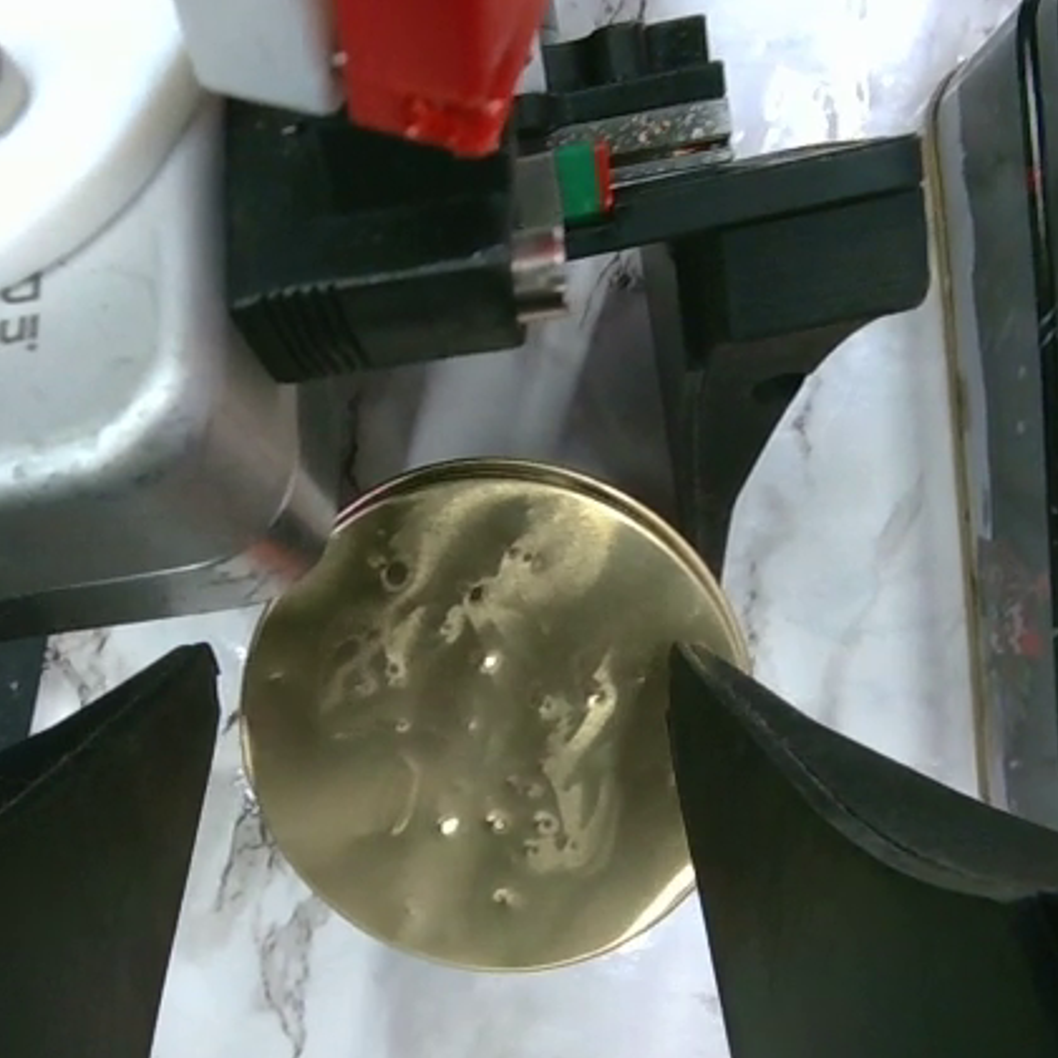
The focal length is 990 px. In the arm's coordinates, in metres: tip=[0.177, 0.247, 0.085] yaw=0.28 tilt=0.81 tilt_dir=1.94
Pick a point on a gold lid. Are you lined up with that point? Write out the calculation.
Gold lid: pixel (459, 683)
Spot straight below the gripper: (445, 661)
Error right in the picture ≈ 0.002 m
Error up in the picture ≈ -0.003 m
Picture right, in the arm's axes = (cos(yaw), sin(yaw)) = (cos(0.28), sin(0.28)) = (0.961, 0.276)
Picture up, in the arm's axes = (-sin(yaw), cos(yaw)) = (-0.276, 0.961)
Move = error right × picture right + error up × picture up = 0.002 × (0.961, 0.276) + (-0.003) × (-0.276, 0.961) = (0.003, -0.002) m
Goal = tip + move = (0.177, 0.247) + (0.003, -0.002) = (0.180, 0.245) m
Distance to move = √(0.003² + (-0.002)²) = 0.004 m
Lined up (within 0.02 m)? 0.004 < 0.02, so yes
